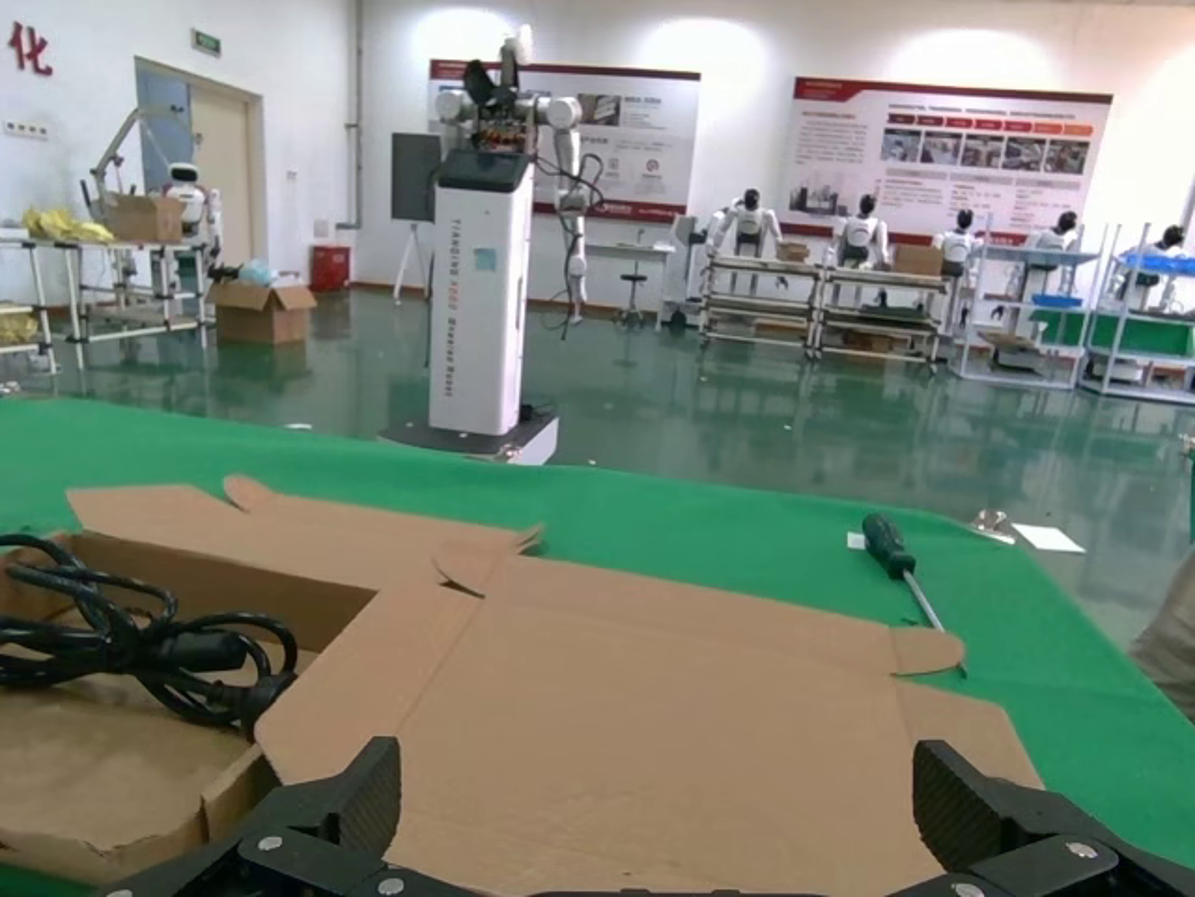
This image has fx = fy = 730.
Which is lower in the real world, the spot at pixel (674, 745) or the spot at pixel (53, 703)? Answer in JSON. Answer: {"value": "spot at pixel (53, 703)"}
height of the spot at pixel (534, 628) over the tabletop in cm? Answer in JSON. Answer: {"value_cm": 5.4}
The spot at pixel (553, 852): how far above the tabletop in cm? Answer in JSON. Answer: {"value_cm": 4.3}
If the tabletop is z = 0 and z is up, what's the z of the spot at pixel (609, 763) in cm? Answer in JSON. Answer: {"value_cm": 4.5}
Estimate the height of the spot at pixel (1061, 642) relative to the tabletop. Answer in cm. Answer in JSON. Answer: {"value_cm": 0.0}
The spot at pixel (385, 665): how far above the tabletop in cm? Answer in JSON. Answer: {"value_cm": 6.0}
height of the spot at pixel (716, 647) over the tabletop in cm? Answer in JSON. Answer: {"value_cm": 5.4}
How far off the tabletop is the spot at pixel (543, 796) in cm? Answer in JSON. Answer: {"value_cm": 4.5}
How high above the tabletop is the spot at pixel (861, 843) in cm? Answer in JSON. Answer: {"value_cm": 4.0}
